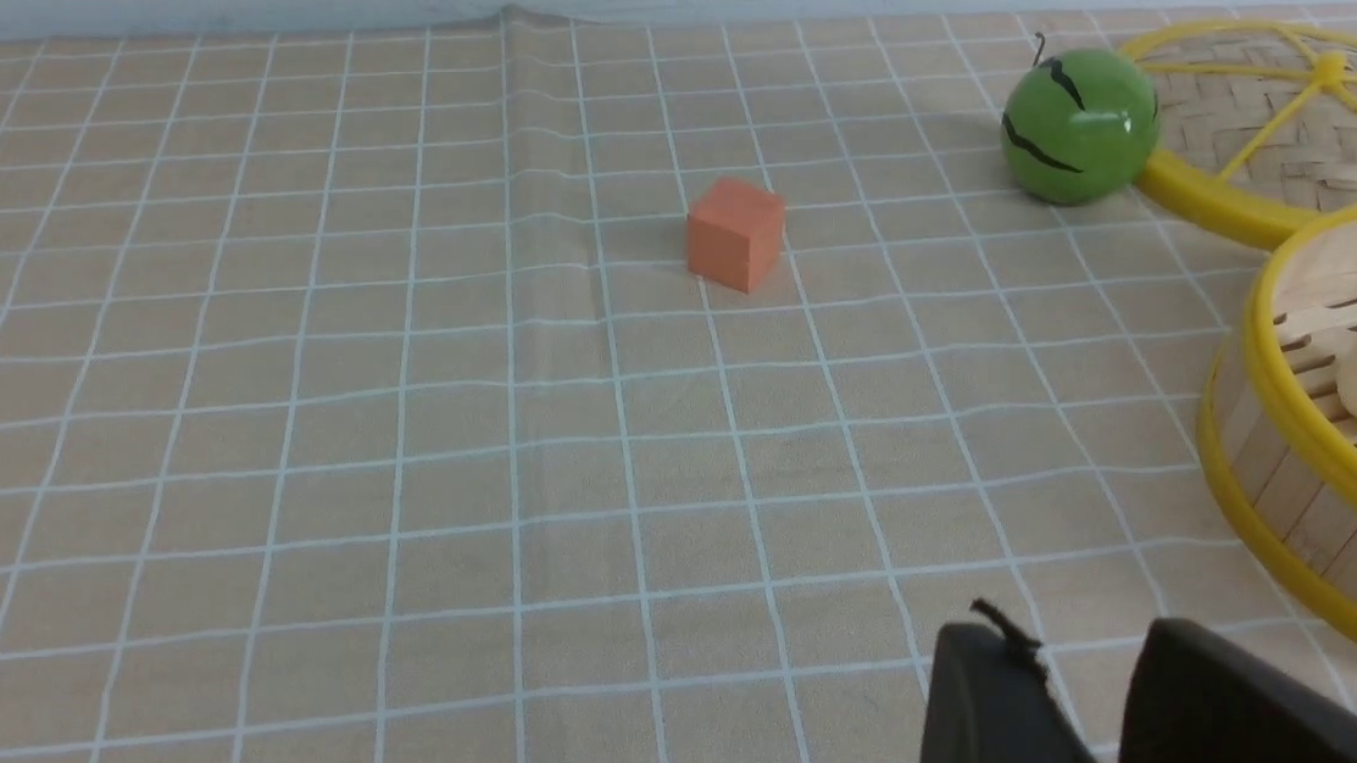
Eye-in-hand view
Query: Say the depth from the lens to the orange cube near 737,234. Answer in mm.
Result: approx. 506 mm
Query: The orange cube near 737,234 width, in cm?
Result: approx. 4.9 cm
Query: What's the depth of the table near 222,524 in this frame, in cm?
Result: approx. 43.9 cm
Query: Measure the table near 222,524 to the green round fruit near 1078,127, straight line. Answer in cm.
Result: approx. 43.1 cm
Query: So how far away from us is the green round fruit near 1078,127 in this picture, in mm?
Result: approx. 536 mm
